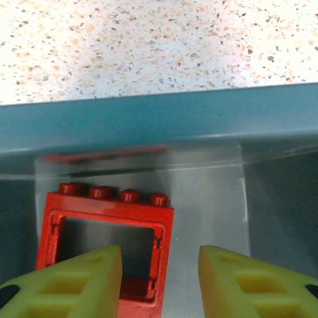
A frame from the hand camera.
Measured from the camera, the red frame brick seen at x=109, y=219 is 126 mm away.
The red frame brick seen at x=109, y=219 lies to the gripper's left.
